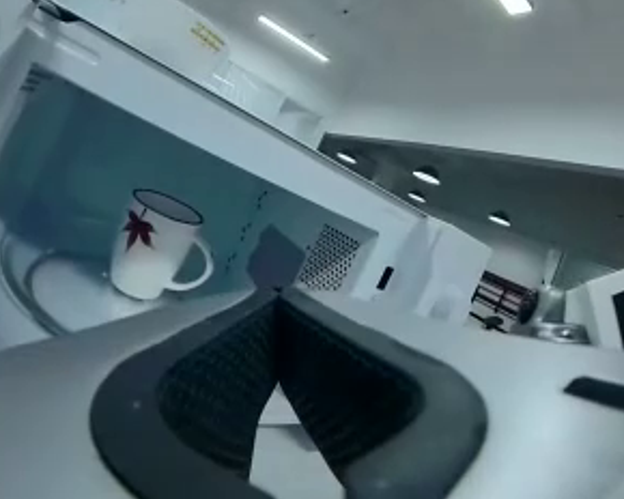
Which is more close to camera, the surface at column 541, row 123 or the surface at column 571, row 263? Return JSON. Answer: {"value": "surface at column 541, row 123"}
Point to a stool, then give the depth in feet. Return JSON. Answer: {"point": null, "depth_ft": null}
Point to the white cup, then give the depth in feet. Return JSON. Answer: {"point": [158, 246], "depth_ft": 0.9}
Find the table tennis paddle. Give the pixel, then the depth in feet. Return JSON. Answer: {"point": null, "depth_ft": null}
